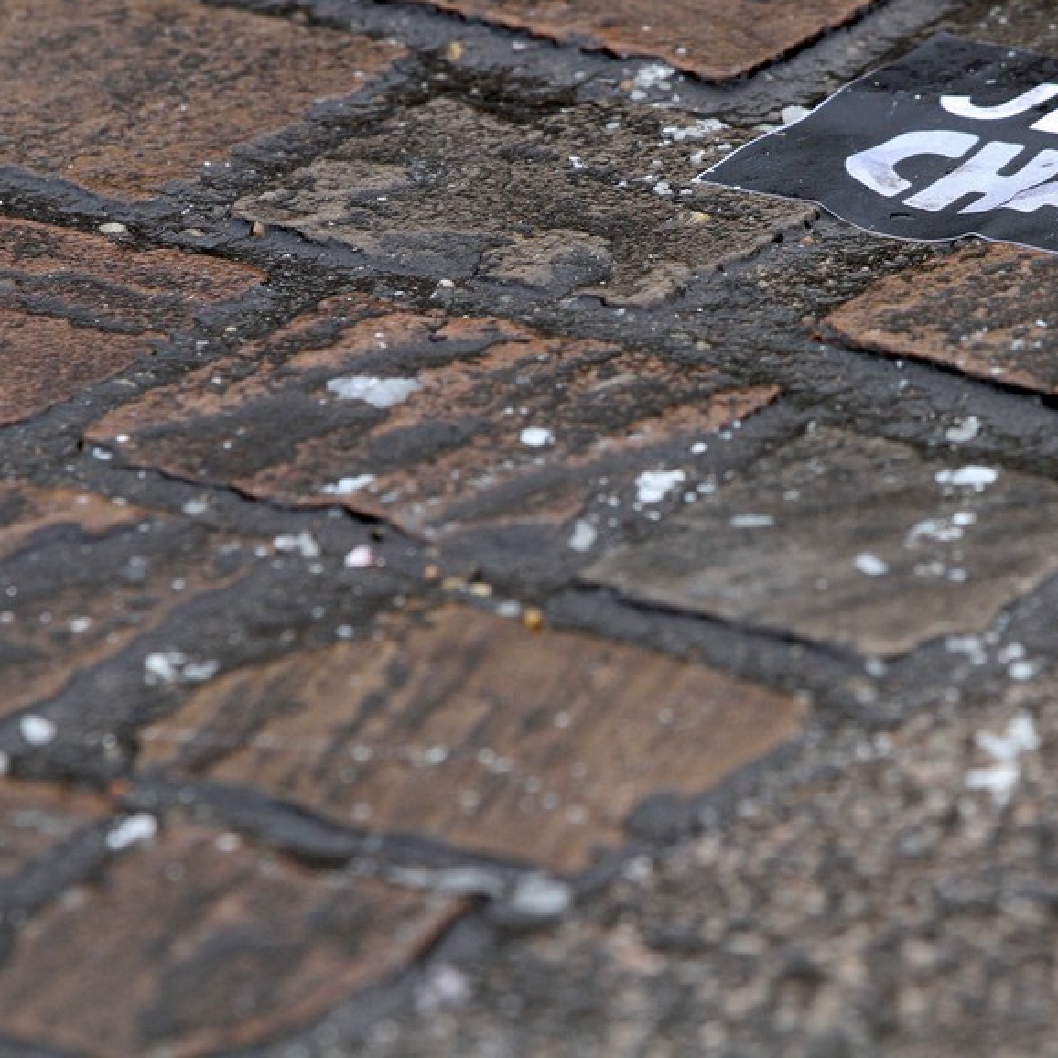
**Question:** The length of the cracked brick at x=423, y=418 is what, in centimeters?
**Answer:** 17.9 centimeters

**Question:** How far is the cracked brick at x=423, y=418 from me, looking through this camera, in centimeters?
**Answer:** 84.2 centimeters

